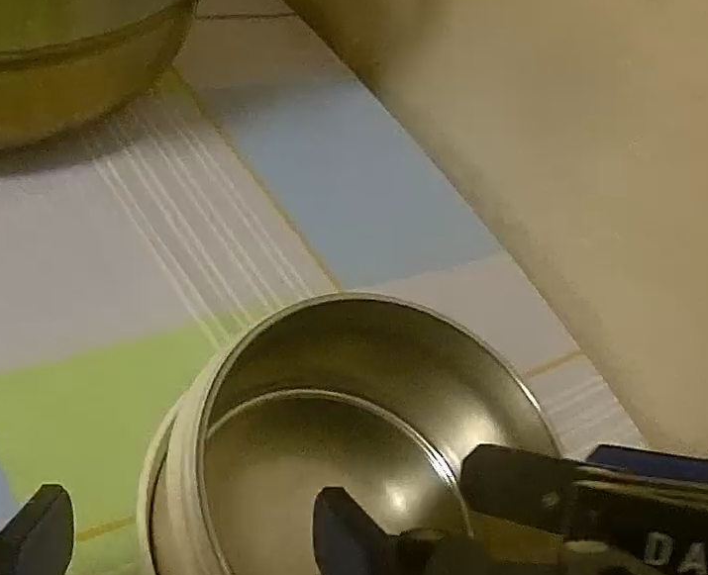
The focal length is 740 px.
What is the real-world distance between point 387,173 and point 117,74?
6.49 inches

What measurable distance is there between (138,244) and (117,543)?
137 mm

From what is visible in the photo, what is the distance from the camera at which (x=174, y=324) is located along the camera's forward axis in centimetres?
29.8

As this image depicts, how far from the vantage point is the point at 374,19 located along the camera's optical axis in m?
0.46

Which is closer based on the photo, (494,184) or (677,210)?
(677,210)

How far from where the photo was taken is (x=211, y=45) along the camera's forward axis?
43.1 centimetres

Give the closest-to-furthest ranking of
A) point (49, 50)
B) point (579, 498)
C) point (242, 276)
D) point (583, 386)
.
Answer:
point (579, 498), point (49, 50), point (242, 276), point (583, 386)

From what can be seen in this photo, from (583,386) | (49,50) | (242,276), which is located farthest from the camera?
(583,386)

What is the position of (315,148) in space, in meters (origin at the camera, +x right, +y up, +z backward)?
(-0.020, 0.076, -0.403)

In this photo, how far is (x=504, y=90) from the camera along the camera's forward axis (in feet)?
1.32

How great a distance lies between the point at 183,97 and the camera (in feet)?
1.28

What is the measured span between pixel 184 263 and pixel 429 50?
0.705 feet

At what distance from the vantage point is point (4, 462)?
0.759 ft

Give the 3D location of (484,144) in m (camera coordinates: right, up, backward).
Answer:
(0.078, 0.082, -0.423)

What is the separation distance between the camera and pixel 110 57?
29.5 centimetres

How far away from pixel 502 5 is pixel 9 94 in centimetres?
26.4

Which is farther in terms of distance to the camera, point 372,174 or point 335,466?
point 372,174

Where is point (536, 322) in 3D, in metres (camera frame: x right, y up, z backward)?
(0.098, -0.017, -0.386)

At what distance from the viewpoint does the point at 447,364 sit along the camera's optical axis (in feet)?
0.69

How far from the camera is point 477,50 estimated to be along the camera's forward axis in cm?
40.8

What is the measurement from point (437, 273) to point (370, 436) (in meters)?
0.17

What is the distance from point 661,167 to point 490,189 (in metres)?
0.11
